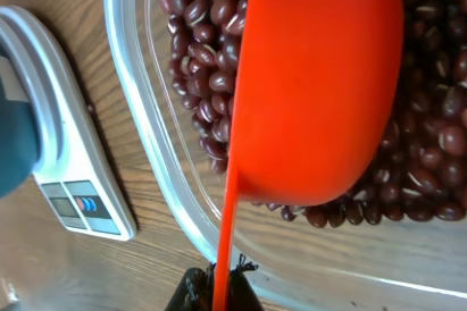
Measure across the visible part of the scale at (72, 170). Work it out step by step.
Actual span ≈ 21.1 cm
Opposite edges: (4, 7), (99, 236)
Span in the image = √((99 - 4)² + (236 - 7)²) = 248 px
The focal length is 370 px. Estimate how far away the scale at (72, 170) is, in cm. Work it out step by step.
Distance from the camera = focal length · actual span / span in the image = 370 · 21.1 / 248 = 31.5 cm
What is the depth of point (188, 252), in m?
0.278
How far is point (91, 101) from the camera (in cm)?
29.9
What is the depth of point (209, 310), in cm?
7.1
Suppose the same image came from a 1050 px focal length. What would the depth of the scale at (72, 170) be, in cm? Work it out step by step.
Distance from the camera = focal length · actual span / span in the image = 1050 · 21.1 / 248 = 89.3 cm
